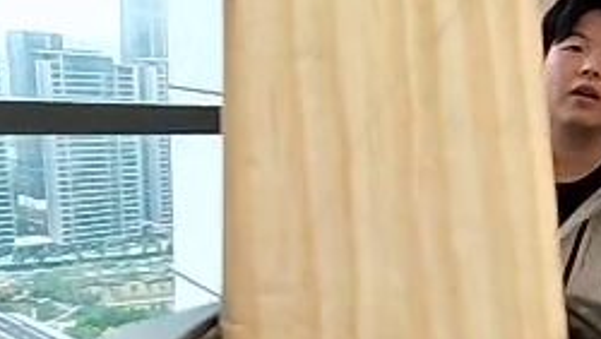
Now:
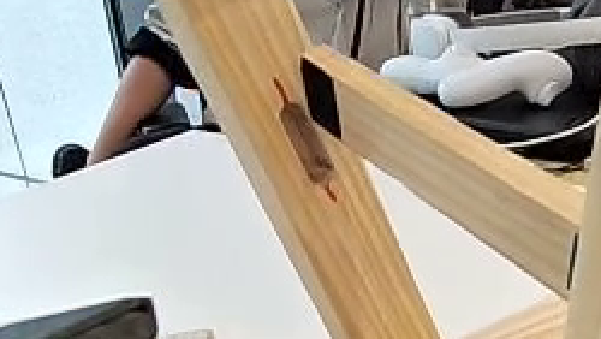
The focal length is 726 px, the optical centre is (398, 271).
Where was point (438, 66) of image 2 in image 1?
out of view
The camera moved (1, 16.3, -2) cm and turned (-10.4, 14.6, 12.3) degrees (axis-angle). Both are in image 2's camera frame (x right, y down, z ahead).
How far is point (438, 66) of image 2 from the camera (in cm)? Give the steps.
Match in image 1: out of view, so can't triangulate
Depth ≈ 74.3 cm
